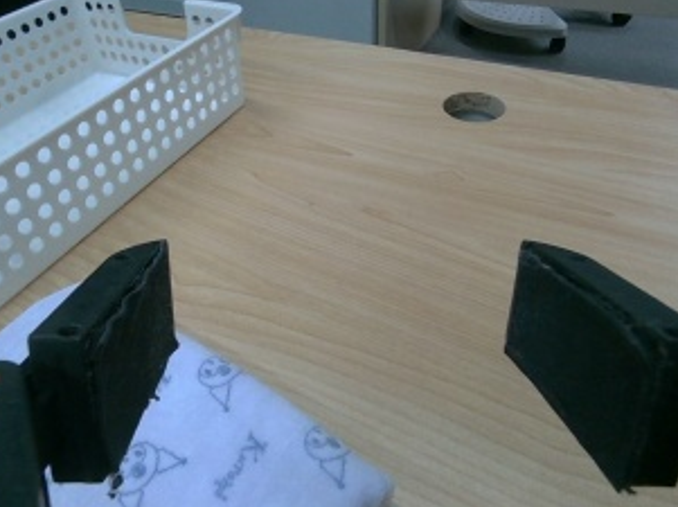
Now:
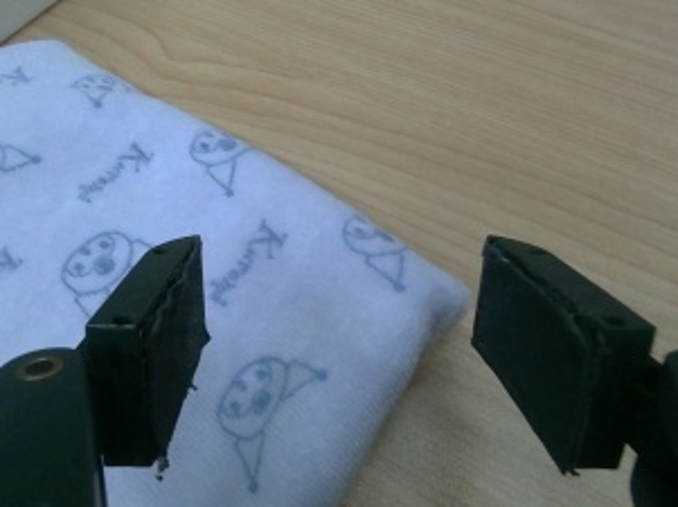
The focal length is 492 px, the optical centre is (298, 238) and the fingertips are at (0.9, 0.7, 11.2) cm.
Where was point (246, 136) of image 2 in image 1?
[236, 350]
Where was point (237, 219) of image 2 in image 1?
[232, 431]
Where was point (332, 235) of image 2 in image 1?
[297, 444]
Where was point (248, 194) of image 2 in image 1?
[239, 411]
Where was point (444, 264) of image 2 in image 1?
[381, 454]
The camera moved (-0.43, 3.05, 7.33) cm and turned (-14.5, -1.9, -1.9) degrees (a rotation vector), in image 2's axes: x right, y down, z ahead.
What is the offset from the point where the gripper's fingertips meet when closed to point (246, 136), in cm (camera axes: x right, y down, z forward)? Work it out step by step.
Match in image 1: (236, 350)
Lens distortion: small
Without the rotation = (236, 350) rotated by (14.5, 1.9, 1.9) degrees = (252, 222)
Disparity in y = 222 - 136 = 86 px
Pixels from centre = 222 - 238 = -16 px
Depth = (focal length · move down - pixels from centre · move ahead) / disparity = (492 · 3.05 - (-16) · 7.33) / 86 = (1500.6 - (-117.28)) / 86 = 1617.88 / 86 = 18.8 cm
Right of the camera = (x - centre x) · depth / focal length = (246 - 298) · 18.8 / 492 = -2.0 cm
Down from the camera = (y - centre y) · depth / focal length = (136 - 238) · 18.8 / 492 = -3.9 cm
From the fingertips = (right, down, depth) - fingertips = (-2.0, -3.9, 18.8) - (0.9, 0.7, 11.2) = (-2.9, -4.6, 7.6) cm
Between the fingers? no
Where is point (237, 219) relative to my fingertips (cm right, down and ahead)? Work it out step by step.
Match in image 1: (232, 431)
Lens distortion: small
Without the rotation = (232, 431) rotated by (14.5, 1.9, 1.9) degrees = (248, 295)
Disparity in y = 295 - 219 = 76 px
Pixels from centre = 295 - 238 = 57 px
Depth = (focal length · move down - pixels from centre · move ahead) / disparity = (492 · 3.05 - 57 · 7.33) / 76 = (1500.6 - 417.81) / 76 = 1082.79 / 76 = 14.2 cm
Right of the camera = (x - centre x) · depth / focal length = (237 - 298) · 14.2 / 492 = -1.8 cm
Down from the camera = (y - centre y) · depth / focal length = (219 - 238) · 14.2 / 492 = -0.5 cm
From the fingertips = (right, down, depth) - fingertips = (-1.8, -0.5, 14.2) - (0.9, 0.7, 11.2) = (-2.7, -1.2, 3.0) cm
Between the fingers? no
